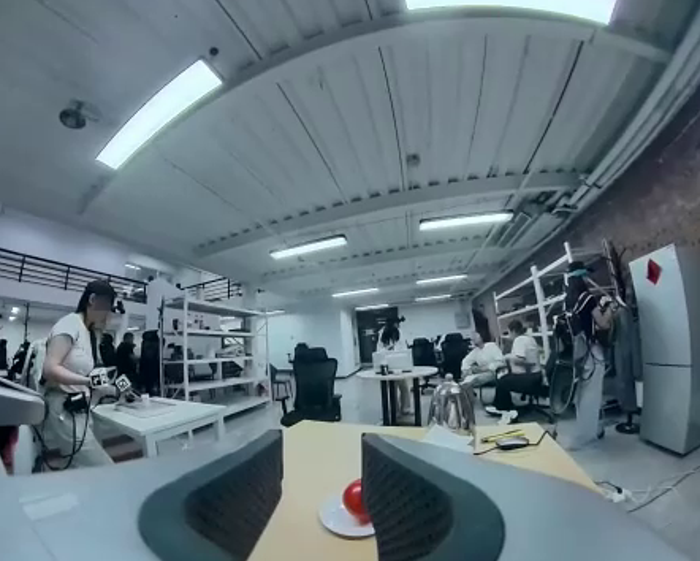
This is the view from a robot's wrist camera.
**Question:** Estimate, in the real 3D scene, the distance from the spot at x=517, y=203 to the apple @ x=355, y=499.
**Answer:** about 3.87 metres

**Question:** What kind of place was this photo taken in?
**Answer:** A large indoor workshop or lab

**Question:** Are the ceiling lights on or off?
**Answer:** They are on

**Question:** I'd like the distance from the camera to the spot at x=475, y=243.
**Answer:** about 4.24 metres

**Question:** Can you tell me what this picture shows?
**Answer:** A wide-angle view past two dark gripper fingers shows a round red object on a white plate on a table, with people, chairs, shelves and a tall fridge-like cabinet in the bright room beyond.

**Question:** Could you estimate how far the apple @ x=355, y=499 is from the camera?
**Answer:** about 0.32 metres

